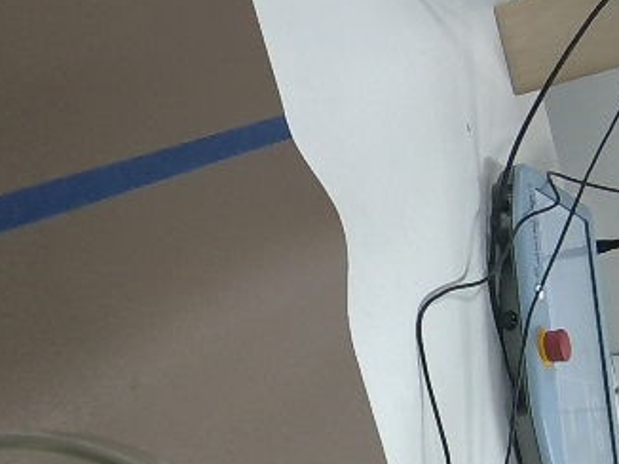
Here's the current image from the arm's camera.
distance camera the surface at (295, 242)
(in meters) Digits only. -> 0.356
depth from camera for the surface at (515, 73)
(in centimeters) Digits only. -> 94.9
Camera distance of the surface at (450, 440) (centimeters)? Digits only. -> 68.4
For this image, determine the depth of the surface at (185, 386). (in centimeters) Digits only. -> 29.1
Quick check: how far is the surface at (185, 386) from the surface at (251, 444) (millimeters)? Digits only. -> 39
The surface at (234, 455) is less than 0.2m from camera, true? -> no
